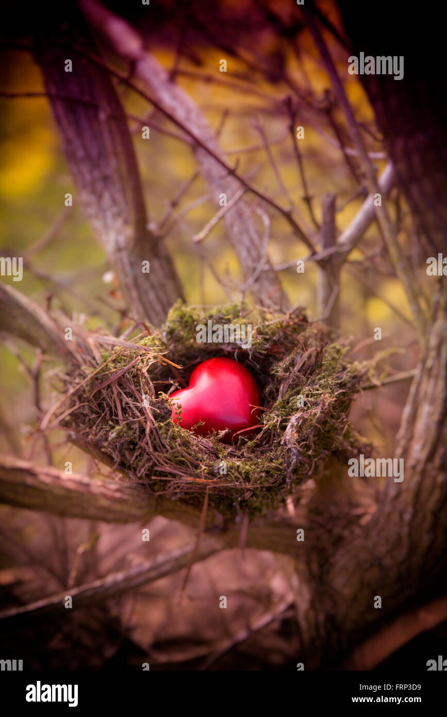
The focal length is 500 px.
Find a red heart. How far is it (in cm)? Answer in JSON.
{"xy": [218, 398], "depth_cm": 20.2}
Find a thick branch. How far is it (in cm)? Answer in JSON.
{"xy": [105, 165], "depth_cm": 30.3}
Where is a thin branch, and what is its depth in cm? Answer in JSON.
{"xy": [373, 183], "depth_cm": 25.0}
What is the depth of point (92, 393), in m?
0.196
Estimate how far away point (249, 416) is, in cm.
20.7
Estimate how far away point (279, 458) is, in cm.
18.6
